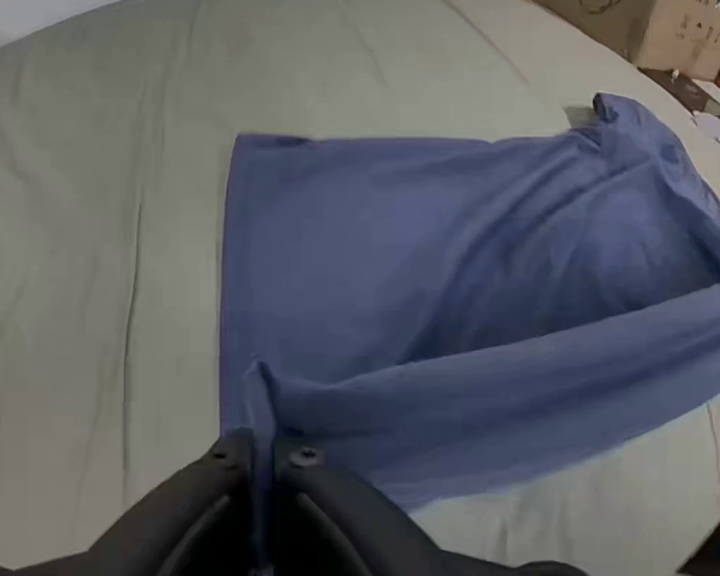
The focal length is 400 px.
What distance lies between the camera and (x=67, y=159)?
351mm

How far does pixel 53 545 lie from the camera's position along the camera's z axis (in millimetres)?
175

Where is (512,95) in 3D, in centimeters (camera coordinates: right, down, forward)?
(21.2, -24.3, 47.9)

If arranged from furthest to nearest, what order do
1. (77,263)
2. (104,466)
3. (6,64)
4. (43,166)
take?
(6,64) > (43,166) > (77,263) > (104,466)

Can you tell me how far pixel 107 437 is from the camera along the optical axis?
0.219 meters

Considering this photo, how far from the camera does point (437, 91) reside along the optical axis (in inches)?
18.11

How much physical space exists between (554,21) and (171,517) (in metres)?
1.019

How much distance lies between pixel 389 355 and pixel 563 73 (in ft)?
1.868

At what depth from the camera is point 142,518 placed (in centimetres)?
6.3

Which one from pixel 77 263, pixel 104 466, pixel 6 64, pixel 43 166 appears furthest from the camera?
pixel 6 64

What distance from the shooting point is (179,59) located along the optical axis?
47.5cm

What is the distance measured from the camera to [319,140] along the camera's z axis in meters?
0.381

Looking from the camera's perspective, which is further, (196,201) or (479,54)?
(479,54)

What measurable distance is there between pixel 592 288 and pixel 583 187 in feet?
0.423

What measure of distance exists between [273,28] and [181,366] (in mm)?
544

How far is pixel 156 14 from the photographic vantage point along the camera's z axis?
0.586 m

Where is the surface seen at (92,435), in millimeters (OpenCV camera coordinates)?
(-173, 104, 218)

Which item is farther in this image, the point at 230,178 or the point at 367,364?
the point at 230,178

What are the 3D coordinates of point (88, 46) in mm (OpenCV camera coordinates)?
(-455, -433, 512)

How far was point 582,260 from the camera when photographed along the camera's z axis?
0.322m

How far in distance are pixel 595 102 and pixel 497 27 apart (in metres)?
0.263

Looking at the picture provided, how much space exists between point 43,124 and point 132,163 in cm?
19.9

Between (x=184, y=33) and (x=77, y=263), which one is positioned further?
(x=184, y=33)
